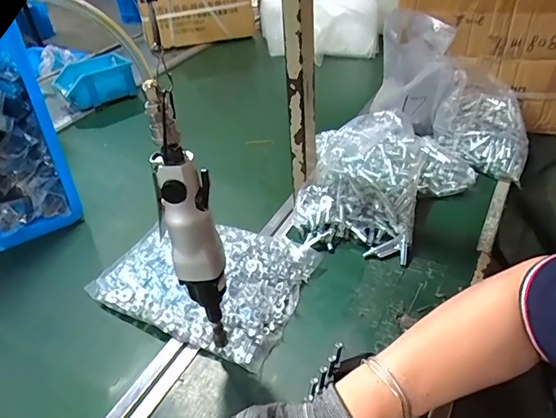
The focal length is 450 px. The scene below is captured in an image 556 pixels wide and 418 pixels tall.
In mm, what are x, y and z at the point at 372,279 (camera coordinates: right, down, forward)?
(133, 98, 635)

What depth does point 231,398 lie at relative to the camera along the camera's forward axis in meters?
0.512

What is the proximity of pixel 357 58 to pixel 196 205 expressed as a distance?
1.039 metres

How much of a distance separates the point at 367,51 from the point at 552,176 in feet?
1.930

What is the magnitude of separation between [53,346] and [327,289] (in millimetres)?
363

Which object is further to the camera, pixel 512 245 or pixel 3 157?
pixel 512 245

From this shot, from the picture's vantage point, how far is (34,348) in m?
0.574

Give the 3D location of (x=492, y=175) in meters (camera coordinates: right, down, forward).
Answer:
(0.377, -0.059, 0.793)

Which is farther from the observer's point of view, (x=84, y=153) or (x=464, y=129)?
(x=84, y=153)

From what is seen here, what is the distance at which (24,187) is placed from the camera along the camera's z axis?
0.767 metres

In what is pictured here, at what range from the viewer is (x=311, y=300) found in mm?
609

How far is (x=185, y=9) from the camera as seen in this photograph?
1423mm

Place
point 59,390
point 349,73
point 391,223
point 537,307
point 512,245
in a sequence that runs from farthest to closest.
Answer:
point 349,73
point 512,245
point 391,223
point 59,390
point 537,307

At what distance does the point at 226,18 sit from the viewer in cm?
145.1

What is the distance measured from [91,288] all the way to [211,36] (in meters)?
1.078

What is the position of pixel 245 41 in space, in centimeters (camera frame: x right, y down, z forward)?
(-11.0, -56.8, 153.1)

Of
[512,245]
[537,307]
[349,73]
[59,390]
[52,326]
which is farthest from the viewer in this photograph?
[349,73]

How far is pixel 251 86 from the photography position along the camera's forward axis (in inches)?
50.75

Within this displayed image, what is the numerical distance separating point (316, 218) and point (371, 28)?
0.817 meters

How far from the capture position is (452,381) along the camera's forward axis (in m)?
0.386

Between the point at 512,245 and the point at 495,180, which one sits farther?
the point at 512,245

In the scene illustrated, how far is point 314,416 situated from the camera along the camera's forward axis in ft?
1.278

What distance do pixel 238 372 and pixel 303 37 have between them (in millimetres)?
418
